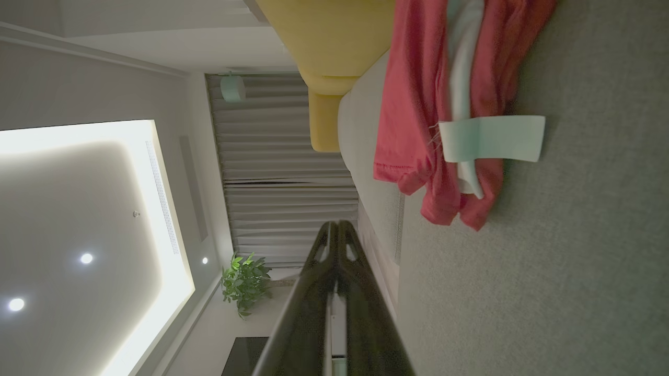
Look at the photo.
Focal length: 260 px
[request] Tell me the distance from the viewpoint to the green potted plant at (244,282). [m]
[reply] 3.45 metres
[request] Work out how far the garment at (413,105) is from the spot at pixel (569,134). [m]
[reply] 0.09 metres
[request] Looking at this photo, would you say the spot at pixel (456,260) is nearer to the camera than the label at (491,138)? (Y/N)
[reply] N
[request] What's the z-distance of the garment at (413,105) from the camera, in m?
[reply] 0.17 metres
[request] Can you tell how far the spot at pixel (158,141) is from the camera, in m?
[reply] 2.63 metres
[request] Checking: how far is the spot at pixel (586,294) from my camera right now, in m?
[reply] 0.12 metres
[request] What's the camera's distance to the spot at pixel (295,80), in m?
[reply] 3.40 metres
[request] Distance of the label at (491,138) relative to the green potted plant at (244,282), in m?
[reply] 3.70 metres
